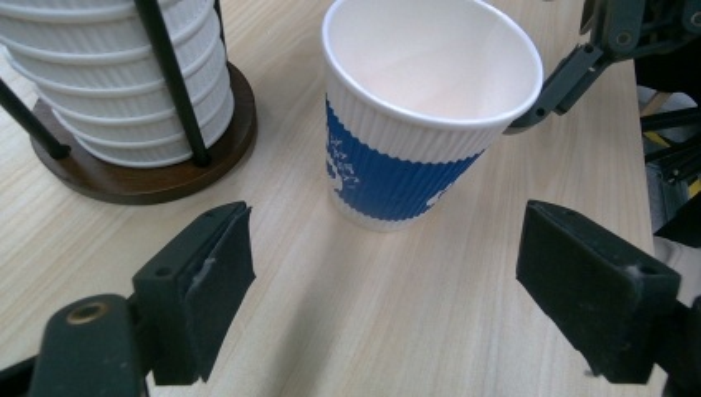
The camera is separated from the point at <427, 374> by 153 millimetres.
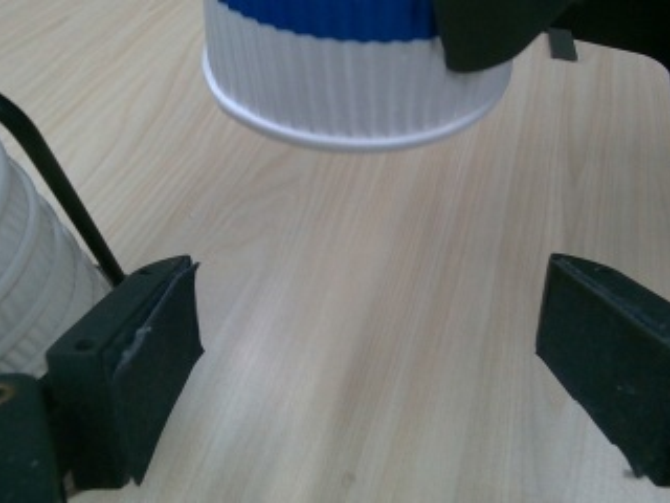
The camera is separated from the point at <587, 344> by 69 millimetres.
